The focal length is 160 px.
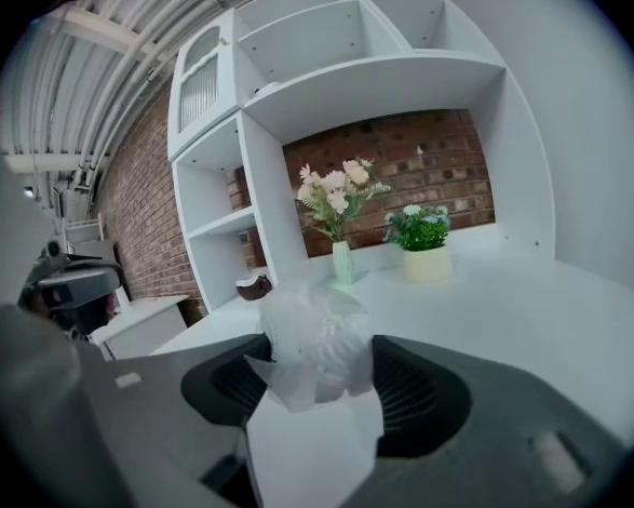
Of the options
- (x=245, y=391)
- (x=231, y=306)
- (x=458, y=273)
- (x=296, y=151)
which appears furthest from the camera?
(x=296, y=151)

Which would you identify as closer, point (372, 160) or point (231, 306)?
point (231, 306)

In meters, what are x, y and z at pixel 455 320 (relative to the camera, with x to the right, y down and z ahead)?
(0.209, 0.101, 0.190)

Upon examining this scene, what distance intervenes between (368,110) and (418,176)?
11.22 inches

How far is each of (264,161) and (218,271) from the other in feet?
1.222

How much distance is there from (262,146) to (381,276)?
1.607ft

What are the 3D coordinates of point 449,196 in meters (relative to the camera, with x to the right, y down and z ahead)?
(0.492, -0.218, 0.485)

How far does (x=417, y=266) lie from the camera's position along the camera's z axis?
1.129 feet

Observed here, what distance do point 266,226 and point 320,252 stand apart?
33.2 cm

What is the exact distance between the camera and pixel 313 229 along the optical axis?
0.637 metres

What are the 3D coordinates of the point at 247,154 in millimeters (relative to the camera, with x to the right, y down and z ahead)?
(-153, -221, 315)

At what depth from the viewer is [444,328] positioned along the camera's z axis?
0.187m

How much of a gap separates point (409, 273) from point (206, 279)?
0.575m

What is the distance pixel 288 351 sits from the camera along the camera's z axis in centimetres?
7.6

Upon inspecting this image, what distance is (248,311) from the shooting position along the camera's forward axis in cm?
40.4

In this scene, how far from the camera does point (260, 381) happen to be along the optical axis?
0.073m

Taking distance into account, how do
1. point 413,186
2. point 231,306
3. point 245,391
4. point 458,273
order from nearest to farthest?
point 245,391 < point 458,273 < point 231,306 < point 413,186

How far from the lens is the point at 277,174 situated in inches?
17.35

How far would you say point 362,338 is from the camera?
8.1 centimetres

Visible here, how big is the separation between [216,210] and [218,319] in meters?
0.373

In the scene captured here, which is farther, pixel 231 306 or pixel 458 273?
pixel 231 306

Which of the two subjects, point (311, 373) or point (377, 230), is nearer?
point (311, 373)

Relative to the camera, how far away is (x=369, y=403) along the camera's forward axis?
0.404 feet
